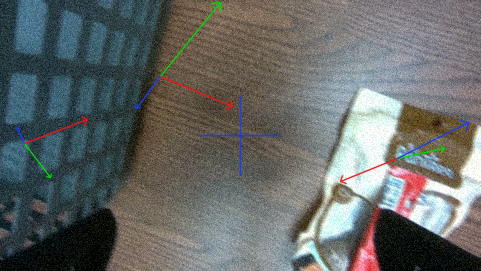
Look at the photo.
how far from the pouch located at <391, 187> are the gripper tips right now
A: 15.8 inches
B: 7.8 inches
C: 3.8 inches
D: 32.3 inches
B
